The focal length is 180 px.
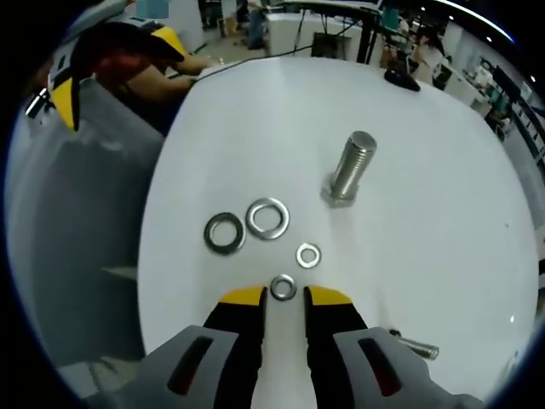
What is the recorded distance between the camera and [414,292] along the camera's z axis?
11.3 cm

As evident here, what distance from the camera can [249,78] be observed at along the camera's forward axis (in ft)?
0.860

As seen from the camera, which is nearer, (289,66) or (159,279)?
(159,279)

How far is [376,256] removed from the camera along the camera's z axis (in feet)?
0.428

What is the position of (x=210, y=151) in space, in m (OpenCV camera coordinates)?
(-0.076, -0.063, 0.184)

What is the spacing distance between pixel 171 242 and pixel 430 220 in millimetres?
257

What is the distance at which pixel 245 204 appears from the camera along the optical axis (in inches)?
6.07

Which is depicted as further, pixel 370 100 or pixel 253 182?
pixel 370 100

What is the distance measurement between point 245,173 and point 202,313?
130mm

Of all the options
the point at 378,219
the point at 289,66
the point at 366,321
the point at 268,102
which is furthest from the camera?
the point at 289,66

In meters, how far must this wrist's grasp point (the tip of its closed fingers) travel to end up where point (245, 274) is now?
0.032

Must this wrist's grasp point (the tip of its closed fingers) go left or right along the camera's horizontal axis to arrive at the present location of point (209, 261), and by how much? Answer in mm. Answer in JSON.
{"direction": "left", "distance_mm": 59}

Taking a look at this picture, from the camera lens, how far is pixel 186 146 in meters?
0.190

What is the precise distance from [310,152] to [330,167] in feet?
0.087

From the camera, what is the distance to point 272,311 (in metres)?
0.116

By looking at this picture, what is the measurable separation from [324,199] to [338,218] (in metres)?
0.021

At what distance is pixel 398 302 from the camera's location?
112 mm

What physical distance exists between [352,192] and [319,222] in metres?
0.037

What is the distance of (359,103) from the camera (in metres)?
0.224

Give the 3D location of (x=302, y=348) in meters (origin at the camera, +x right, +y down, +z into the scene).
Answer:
(0.017, 0.103, 0.102)

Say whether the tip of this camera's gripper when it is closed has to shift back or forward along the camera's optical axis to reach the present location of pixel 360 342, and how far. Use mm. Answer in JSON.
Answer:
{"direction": "back", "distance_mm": 75}

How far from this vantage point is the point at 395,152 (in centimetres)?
18.0

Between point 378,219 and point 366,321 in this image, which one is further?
point 378,219

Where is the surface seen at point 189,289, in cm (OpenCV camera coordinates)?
(-7.2, 6.5, 12.3)

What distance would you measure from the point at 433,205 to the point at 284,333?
7.76 inches

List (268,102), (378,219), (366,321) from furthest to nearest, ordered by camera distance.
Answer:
1. (268,102)
2. (378,219)
3. (366,321)

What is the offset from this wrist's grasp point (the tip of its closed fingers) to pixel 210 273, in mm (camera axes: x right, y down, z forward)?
(-58, -10, 3)
